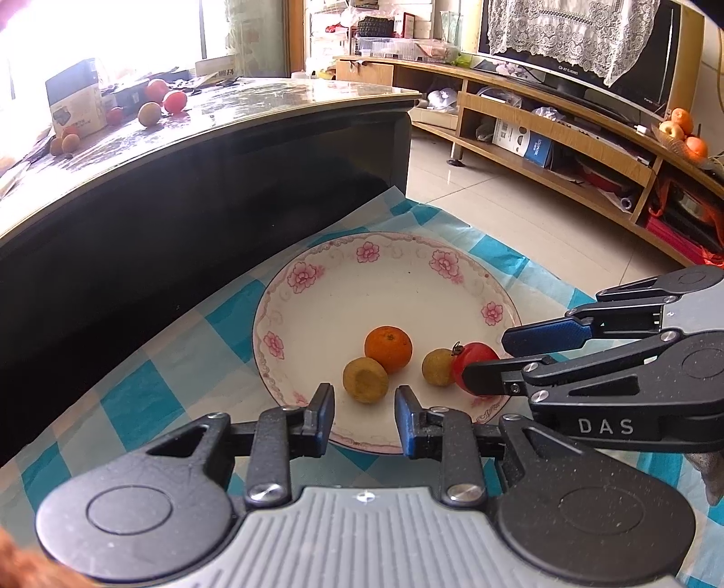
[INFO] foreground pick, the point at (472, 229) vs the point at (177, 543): The point at (177, 543).
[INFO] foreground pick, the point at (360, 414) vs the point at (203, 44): The point at (360, 414).
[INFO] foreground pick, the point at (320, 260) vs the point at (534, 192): The point at (320, 260).
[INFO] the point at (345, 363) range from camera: 8.8 in.
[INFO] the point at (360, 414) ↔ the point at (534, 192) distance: 47.0 in.
